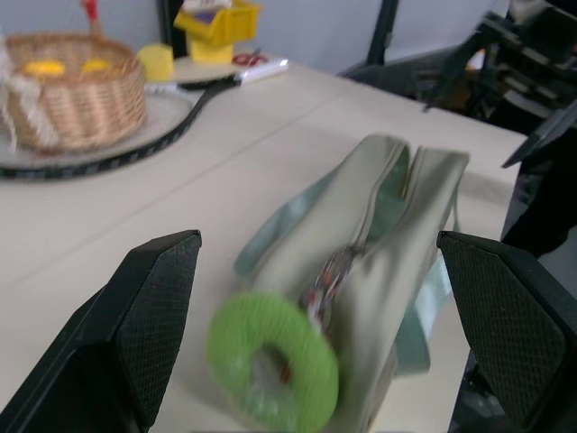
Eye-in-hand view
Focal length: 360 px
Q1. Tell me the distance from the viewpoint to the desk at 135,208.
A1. 16.2 in

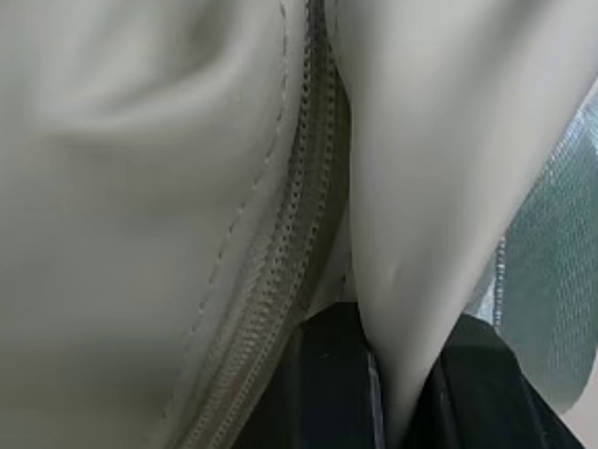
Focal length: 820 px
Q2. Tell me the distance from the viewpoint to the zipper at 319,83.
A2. 3.9 in

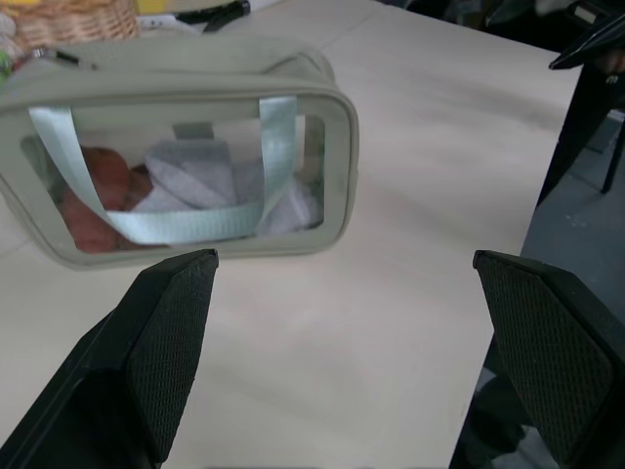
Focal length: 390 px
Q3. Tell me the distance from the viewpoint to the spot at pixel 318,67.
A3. 10.3 in

